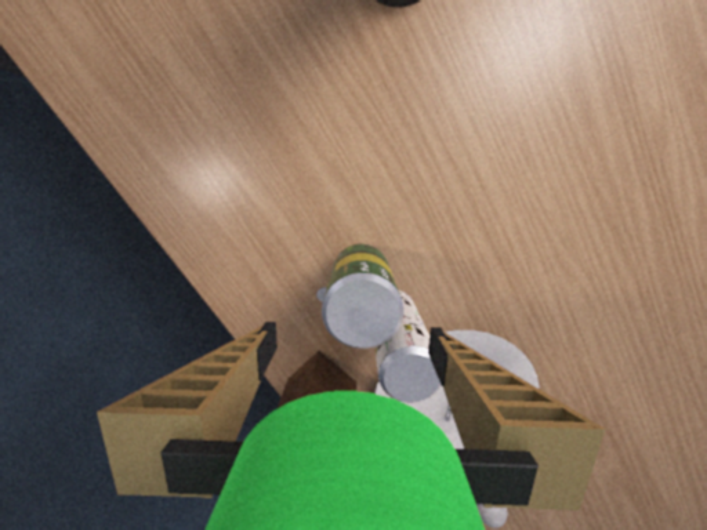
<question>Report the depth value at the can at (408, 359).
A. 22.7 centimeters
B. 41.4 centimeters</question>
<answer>A</answer>
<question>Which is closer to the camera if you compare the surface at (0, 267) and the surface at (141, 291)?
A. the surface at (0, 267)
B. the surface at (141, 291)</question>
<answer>A</answer>
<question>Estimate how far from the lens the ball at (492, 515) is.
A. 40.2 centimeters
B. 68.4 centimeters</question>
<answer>A</answer>
